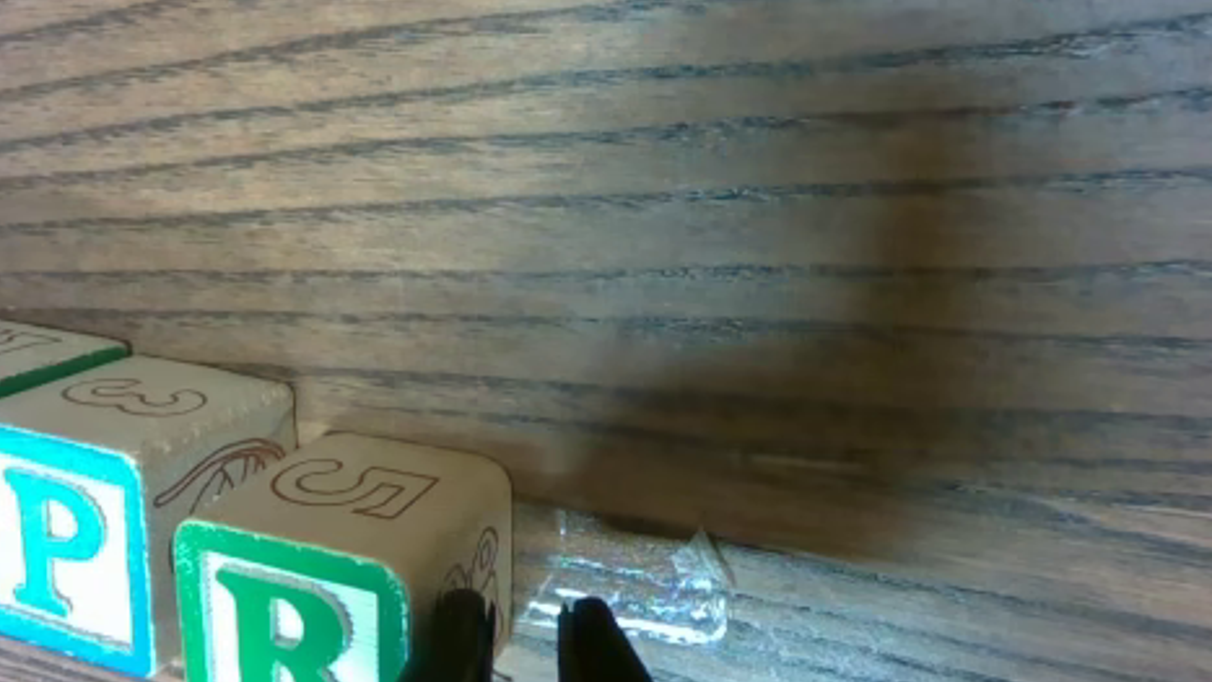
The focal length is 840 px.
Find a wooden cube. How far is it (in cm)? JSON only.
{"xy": [102, 452], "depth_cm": 9.6}
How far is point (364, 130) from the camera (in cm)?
11.0
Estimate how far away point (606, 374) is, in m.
0.107
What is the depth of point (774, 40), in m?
0.092
